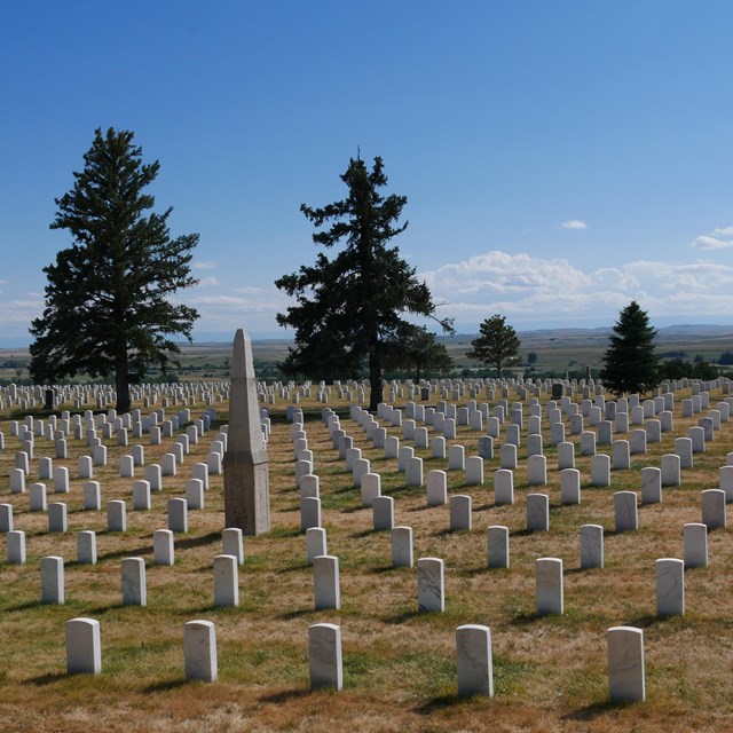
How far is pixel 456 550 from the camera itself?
1276 centimetres

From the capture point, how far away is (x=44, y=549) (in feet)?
45.2

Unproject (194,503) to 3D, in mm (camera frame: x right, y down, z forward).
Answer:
(-3166, 2514, 16438)

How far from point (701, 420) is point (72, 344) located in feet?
80.7

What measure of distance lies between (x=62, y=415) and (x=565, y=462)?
2313 cm

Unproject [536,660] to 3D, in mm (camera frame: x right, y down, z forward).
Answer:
(1584, 2737, 8336)

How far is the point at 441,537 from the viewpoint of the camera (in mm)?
13523

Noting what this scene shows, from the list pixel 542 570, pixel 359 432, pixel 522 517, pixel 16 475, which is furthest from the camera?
pixel 359 432

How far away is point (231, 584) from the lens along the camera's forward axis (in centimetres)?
1038

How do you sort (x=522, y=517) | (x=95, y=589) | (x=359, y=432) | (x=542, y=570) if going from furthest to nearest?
(x=359, y=432), (x=522, y=517), (x=95, y=589), (x=542, y=570)

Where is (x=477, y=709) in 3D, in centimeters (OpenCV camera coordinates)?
(89, 276, 720)

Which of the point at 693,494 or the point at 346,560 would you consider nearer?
the point at 346,560

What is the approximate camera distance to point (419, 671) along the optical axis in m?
8.17

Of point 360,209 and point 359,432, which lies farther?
point 360,209

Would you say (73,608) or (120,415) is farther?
(120,415)

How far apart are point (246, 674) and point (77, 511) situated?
9608 mm

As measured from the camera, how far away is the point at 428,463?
2116cm

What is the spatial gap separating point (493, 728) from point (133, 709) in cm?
298

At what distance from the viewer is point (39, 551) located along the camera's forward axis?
13656 mm

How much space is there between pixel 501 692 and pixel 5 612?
20.2 feet

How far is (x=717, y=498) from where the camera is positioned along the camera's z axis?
12906mm

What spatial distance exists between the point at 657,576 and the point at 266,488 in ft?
23.1

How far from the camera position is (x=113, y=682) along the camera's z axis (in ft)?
26.3
